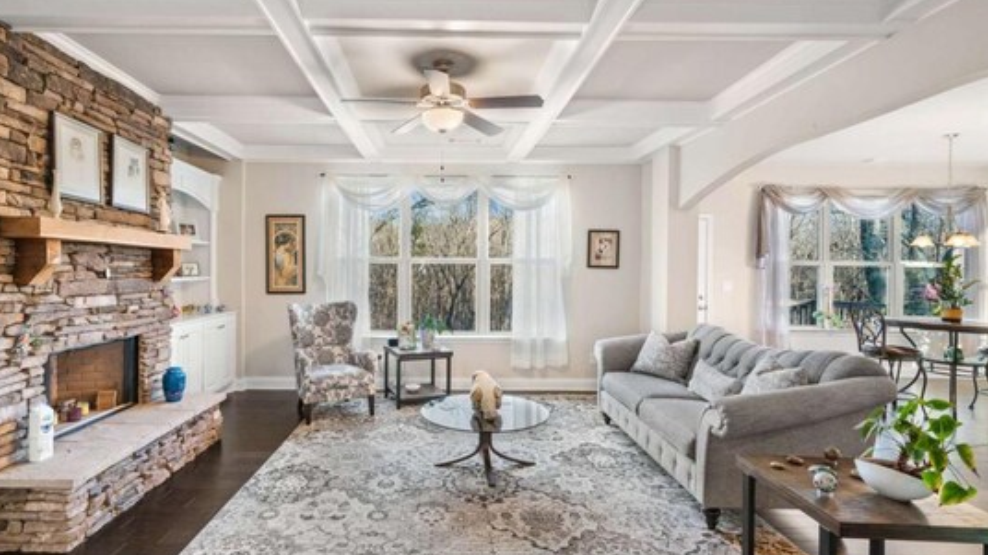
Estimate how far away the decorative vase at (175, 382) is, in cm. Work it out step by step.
Endpoints: (174, 365), (174, 402)
True size ≈ 29.7 cm
Size in pixels = 402 − 365 = 37 px
Focal length ≈ 550 px
Distance = focal length × true size / size in pixels = 550 × 29.7 / 37 = 441.5 cm
